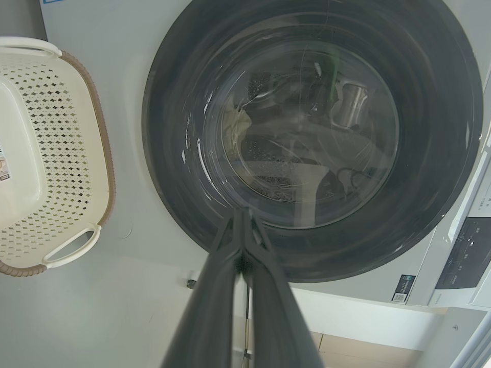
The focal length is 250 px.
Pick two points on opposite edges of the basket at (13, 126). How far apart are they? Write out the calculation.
Actual size ≈ 28.9 cm
Opposite edges: (13, 37), (13, 275)
Size in the image = 275 − 37 = 238 px
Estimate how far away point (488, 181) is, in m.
0.349
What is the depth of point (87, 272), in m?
0.619
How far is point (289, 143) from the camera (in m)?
0.424
